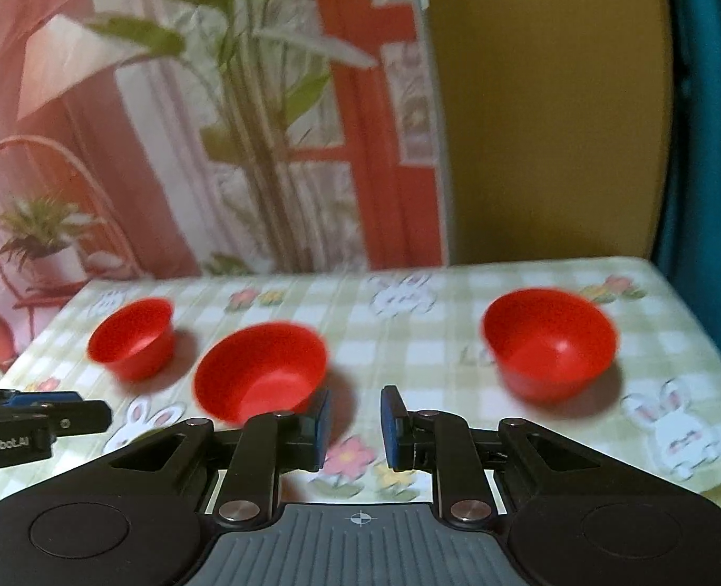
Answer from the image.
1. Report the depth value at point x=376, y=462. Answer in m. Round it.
0.28 m.
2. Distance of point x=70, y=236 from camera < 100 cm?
Yep.
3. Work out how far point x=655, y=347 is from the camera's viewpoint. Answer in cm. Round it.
31 cm.
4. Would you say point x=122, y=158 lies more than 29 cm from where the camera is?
Yep.
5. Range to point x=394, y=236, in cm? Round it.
52 cm.
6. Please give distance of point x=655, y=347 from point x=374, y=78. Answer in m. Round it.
0.42 m.
